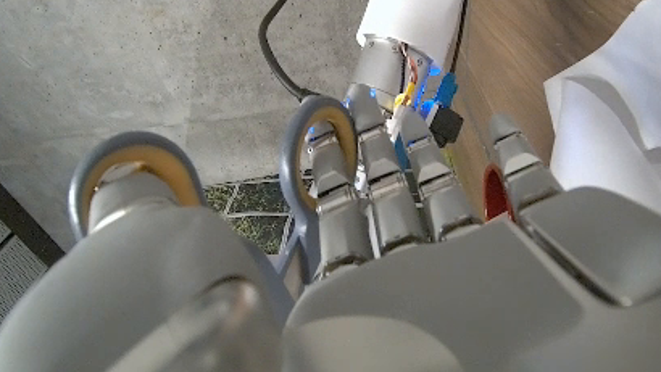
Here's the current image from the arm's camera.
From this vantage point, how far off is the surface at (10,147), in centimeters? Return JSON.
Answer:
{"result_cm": 123.3}
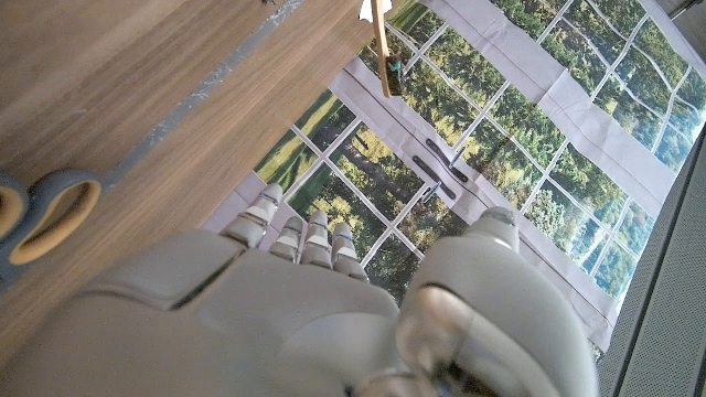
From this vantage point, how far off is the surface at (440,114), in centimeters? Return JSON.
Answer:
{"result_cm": 56.2}
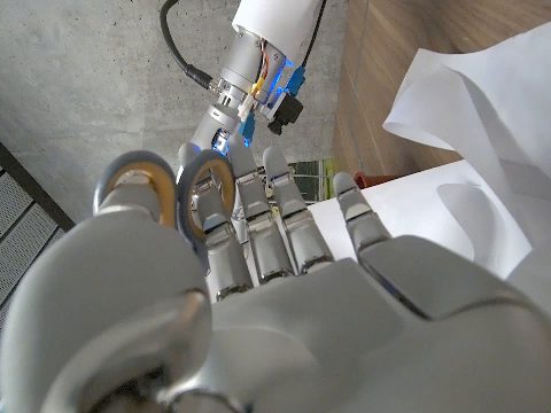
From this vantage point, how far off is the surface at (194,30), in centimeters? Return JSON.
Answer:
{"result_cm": 79.3}
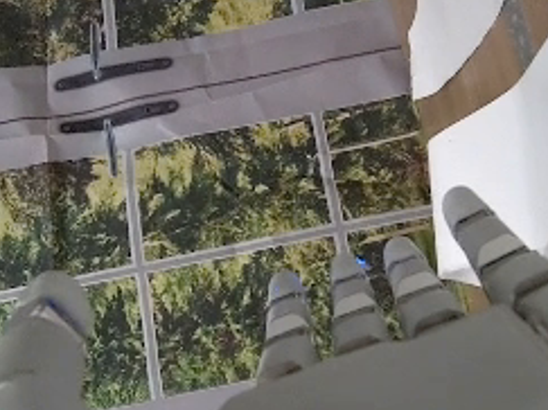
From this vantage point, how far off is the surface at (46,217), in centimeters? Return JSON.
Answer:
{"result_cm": 50.4}
